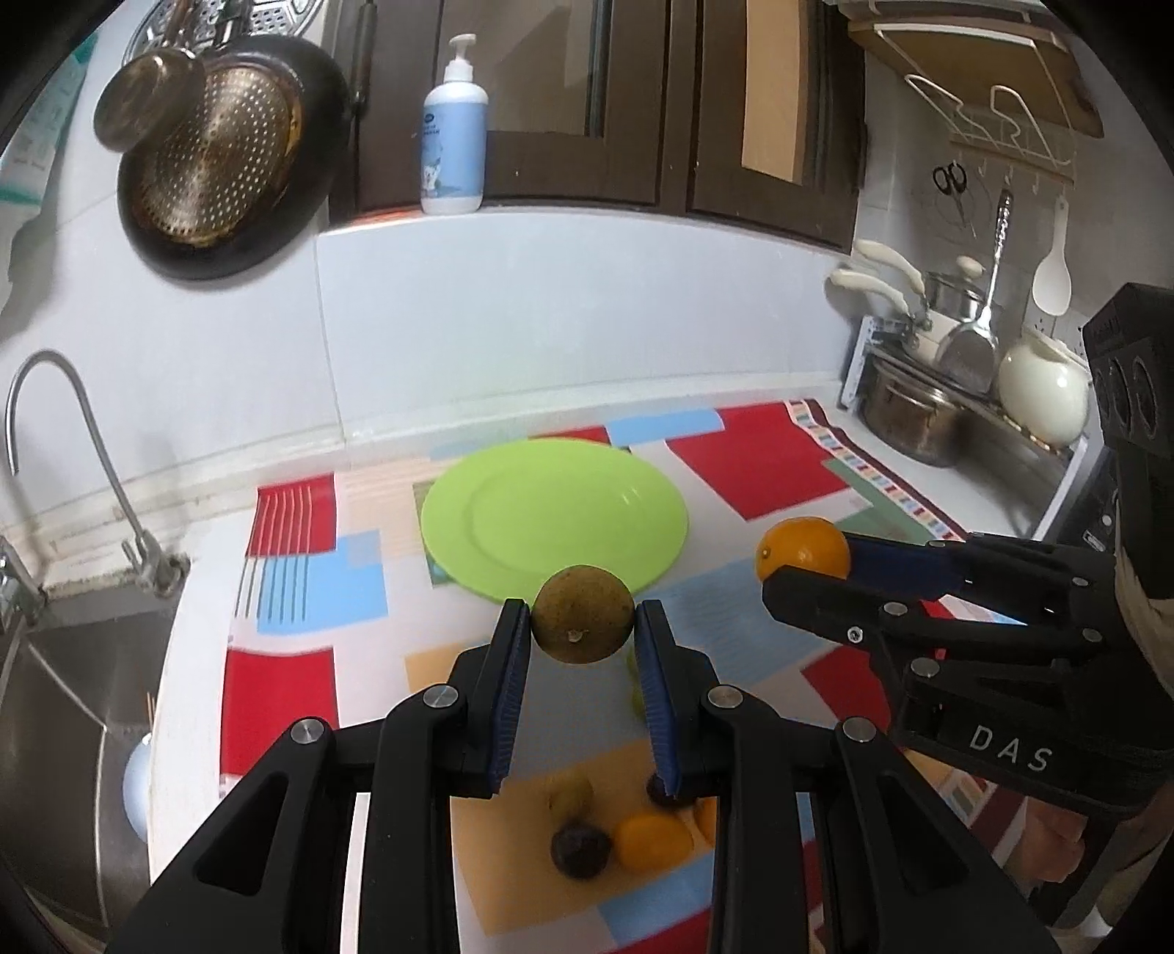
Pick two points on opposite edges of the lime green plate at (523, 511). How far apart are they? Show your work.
True size: about 21.8 cm
Opposite edges: (422, 530), (685, 506)
Size in pixels = sqrt((685 - 422)^2 + (530 - 506)^2) = 264 px
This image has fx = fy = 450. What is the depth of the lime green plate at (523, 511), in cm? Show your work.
Depth = focal length * true size / size in pixels = 450 * 21.8 / 264 = 37.2 cm
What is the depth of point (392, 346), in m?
0.373
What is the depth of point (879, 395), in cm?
55.6
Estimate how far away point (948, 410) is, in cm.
46.7
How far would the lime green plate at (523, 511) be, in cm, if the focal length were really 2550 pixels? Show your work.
Depth = focal length * true size / size in pixels = 2550 * 21.8 / 264 = 210.6 cm
